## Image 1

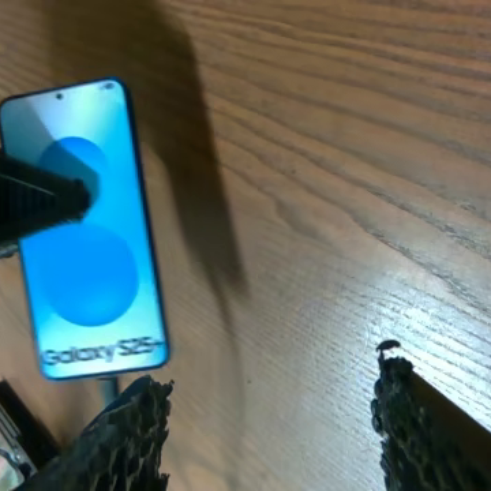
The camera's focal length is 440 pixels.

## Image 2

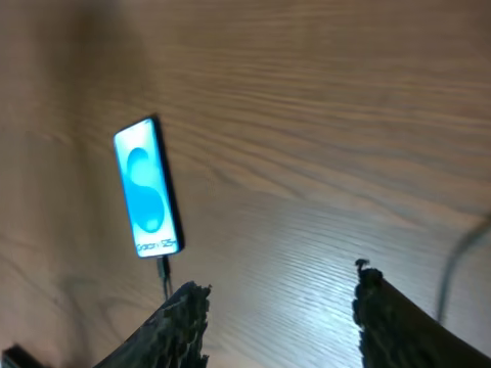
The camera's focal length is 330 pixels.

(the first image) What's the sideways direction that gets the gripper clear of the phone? Right.
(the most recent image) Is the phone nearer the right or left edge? Left.
